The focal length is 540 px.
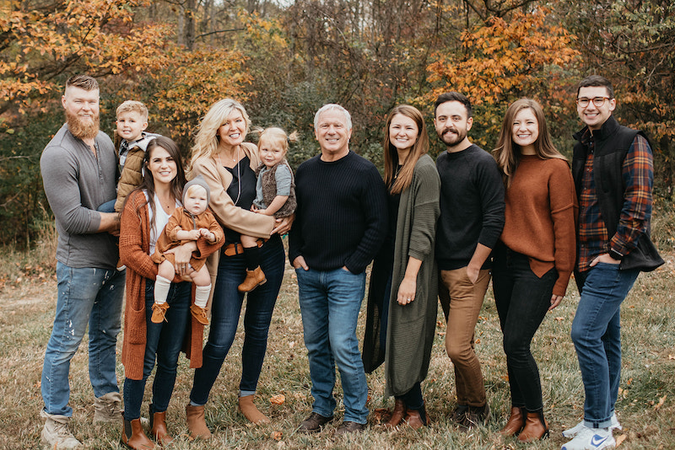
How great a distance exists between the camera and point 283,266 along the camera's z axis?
3.96m

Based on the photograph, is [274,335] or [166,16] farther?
[166,16]

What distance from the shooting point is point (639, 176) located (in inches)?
121

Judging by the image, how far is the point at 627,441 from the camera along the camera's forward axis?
11.3ft

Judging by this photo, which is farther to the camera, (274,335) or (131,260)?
(274,335)

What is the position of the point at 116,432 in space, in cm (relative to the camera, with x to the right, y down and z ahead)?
(-154, 146, 376)

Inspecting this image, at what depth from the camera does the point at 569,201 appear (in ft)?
10.7

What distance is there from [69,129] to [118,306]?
1323mm

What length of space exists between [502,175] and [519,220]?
316mm

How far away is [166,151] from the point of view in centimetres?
348

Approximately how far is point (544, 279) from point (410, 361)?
1.03 metres

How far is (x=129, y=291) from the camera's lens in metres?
3.41

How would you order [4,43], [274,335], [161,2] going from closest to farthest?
[274,335] → [4,43] → [161,2]

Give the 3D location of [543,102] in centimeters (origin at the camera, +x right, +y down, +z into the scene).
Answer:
(477, -284, 1243)

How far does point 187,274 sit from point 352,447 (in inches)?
60.7

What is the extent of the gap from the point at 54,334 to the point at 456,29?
40.6ft

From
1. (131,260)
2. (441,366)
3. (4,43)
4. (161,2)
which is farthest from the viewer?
(161,2)

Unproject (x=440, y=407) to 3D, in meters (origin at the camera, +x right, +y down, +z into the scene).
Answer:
(0.79, 1.41, 4.13)

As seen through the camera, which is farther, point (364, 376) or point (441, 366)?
point (441, 366)

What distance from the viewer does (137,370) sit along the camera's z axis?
342 cm

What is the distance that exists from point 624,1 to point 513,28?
7.26 feet

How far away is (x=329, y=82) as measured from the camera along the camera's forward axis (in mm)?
12922

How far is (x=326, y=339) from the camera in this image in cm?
381
